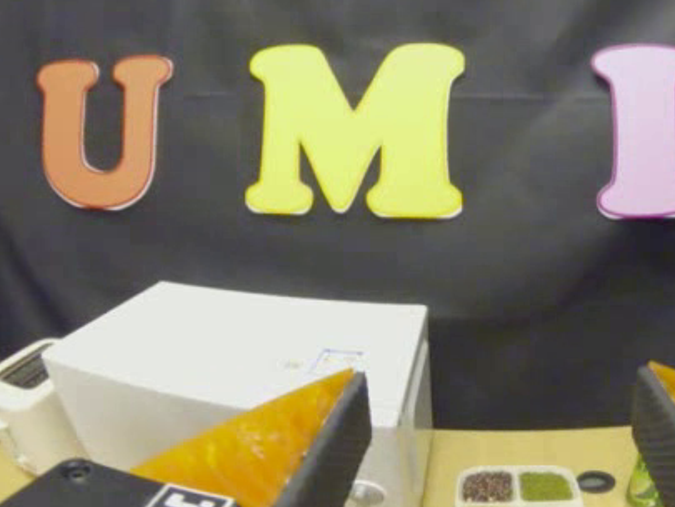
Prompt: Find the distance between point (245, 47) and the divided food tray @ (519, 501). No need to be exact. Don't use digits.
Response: eighty-nine centimetres

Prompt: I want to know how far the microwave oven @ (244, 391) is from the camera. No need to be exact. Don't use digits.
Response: fifty-three centimetres

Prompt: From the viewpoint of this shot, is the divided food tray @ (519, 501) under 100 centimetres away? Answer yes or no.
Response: yes

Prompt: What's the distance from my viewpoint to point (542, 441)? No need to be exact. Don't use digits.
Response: seventy-three centimetres

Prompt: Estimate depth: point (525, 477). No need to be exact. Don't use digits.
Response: sixty-four centimetres

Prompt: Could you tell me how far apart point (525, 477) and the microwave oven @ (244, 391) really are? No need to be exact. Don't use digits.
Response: forty centimetres

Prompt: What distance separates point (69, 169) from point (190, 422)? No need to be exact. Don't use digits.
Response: seventy-two centimetres

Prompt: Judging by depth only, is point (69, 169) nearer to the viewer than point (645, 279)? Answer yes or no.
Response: no

